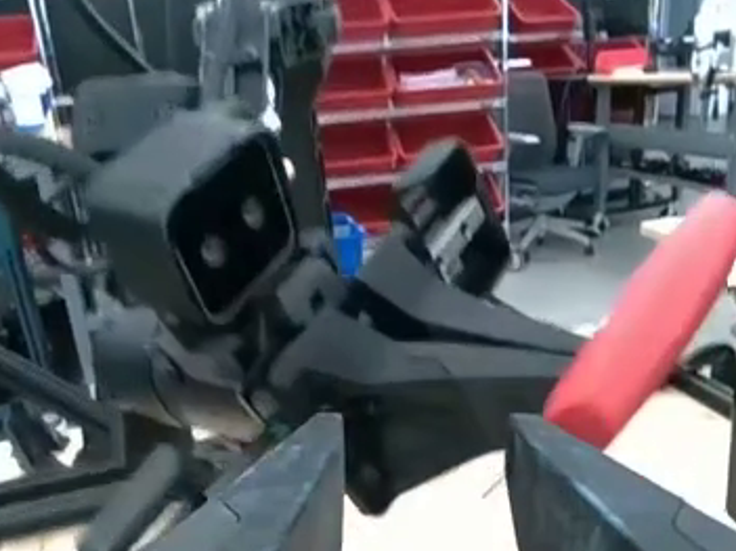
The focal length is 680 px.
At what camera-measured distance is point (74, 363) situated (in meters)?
2.519

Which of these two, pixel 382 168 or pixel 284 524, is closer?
pixel 284 524

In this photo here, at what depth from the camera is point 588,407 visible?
0.111m

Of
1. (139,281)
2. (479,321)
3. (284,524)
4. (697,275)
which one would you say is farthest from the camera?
(139,281)

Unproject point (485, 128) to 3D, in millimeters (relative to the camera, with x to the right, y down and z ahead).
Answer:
(625, -777, 3673)

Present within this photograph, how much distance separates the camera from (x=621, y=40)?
4.103m

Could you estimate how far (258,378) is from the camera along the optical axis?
187mm

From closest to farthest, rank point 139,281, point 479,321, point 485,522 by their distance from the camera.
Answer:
1. point 479,321
2. point 139,281
3. point 485,522

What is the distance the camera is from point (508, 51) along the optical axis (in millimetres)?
3822

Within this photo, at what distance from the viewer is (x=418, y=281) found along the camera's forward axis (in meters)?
0.193

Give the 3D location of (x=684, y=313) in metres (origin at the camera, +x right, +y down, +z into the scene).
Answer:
(0.057, 0.007, 0.121)

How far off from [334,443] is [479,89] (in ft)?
12.179

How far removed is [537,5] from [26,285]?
301.7 cm

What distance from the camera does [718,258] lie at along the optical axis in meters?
0.132

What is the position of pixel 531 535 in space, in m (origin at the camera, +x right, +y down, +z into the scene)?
(0.023, 0.036, 0.092)

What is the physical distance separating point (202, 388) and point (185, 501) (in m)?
0.054

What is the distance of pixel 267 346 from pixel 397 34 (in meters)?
3.541

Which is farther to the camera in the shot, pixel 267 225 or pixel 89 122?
pixel 89 122

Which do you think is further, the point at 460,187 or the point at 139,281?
the point at 460,187

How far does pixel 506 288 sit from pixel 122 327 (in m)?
3.358

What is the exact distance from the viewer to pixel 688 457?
597 mm

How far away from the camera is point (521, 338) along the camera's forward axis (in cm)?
16.7

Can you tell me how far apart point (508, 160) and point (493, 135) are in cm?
23.9
